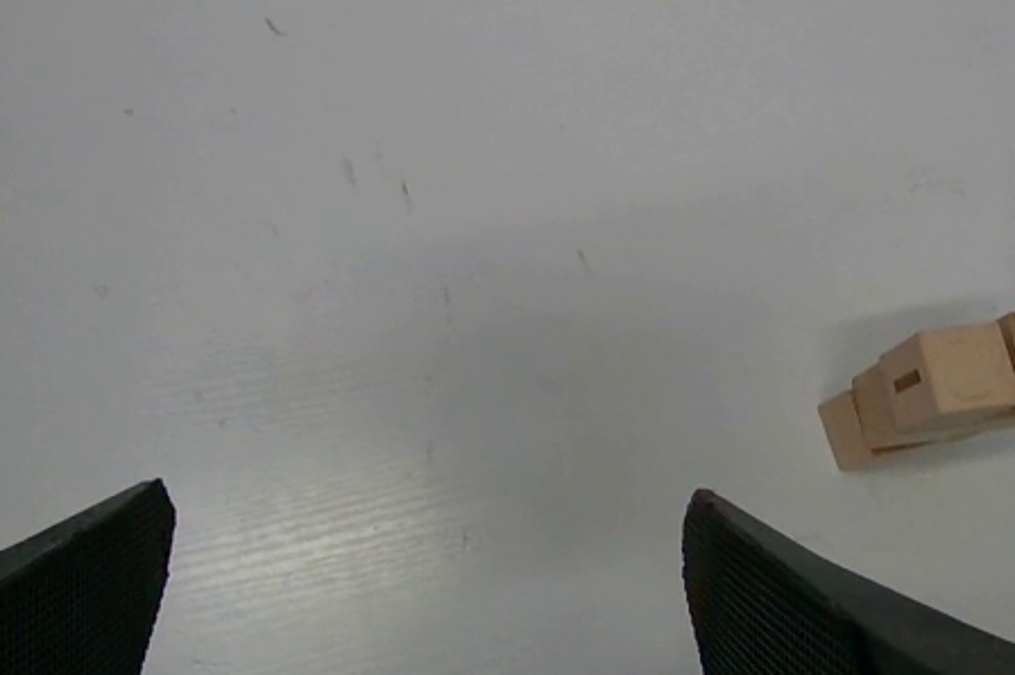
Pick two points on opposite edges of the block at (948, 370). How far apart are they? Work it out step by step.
Actual size: about 3.4 cm
Edge pixels: (938, 330), (962, 424)
Apparent size = sqrt((962 - 938)^2 + (424 - 330)^2) = 97 px
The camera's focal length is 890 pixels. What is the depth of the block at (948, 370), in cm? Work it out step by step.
Distance = focal length * actual size / apparent size = 890 * 3.4 / 97 = 31.2 cm
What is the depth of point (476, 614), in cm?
36.1
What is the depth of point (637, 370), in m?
0.388
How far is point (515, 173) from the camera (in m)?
0.412
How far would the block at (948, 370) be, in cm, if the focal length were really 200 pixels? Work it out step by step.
Distance = focal length * actual size / apparent size = 200 * 3.4 / 97 = 7.0 cm
